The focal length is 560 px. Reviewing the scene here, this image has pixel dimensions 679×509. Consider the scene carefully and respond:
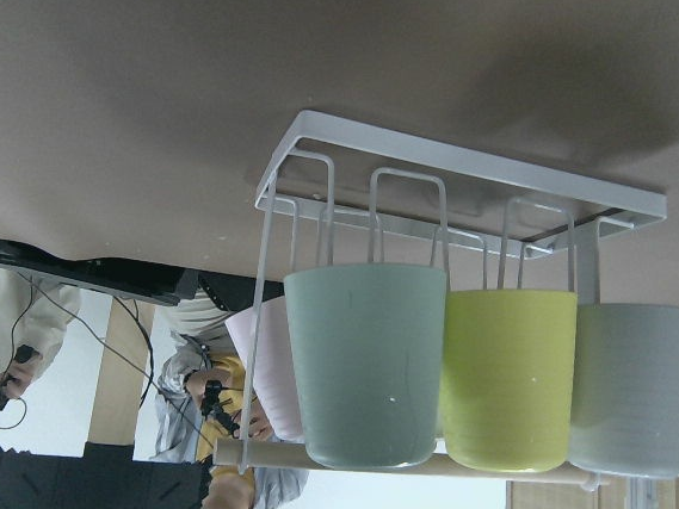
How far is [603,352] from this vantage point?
10.94 inches

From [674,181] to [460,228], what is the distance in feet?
0.506

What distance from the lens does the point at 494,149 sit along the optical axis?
0.297 m

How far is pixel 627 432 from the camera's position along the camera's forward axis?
0.266m

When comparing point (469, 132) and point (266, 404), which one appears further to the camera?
point (266, 404)

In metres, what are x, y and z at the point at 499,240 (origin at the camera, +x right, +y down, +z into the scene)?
(0.128, -0.011, 0.450)

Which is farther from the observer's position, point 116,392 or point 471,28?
point 116,392

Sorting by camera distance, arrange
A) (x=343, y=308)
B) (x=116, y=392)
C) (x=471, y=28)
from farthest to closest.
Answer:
(x=116, y=392) > (x=343, y=308) > (x=471, y=28)

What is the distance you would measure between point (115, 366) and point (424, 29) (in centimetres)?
117.1

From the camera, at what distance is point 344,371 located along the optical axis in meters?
0.226

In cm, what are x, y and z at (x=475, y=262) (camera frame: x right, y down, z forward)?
(13.1, 0.8, 53.7)

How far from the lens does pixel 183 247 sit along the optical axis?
0.593 meters

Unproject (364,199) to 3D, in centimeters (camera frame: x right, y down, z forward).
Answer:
(1.8, -3.9, 39.4)

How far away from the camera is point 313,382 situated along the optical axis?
235 mm

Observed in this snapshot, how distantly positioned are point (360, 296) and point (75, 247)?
49.8 cm

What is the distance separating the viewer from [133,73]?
0.257 m

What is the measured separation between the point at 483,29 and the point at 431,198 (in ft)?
0.590

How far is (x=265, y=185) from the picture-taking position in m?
0.350

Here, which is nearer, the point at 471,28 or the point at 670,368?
the point at 471,28

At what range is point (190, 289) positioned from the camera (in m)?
0.733

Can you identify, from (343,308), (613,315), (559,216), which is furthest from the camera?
(559,216)

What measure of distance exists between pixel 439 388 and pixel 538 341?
5.0 cm

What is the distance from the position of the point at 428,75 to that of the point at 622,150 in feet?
0.392
